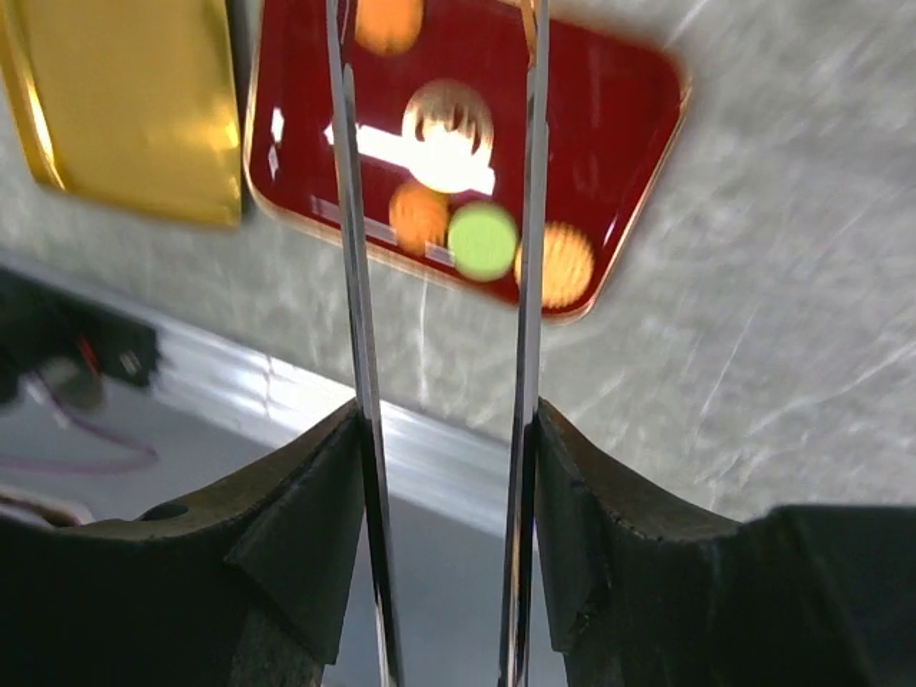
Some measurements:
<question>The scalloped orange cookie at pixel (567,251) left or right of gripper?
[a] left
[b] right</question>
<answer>b</answer>
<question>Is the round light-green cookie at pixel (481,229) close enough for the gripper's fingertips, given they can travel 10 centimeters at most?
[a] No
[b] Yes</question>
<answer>a</answer>
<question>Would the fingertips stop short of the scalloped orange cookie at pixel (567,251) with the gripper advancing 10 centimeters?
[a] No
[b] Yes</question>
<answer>b</answer>
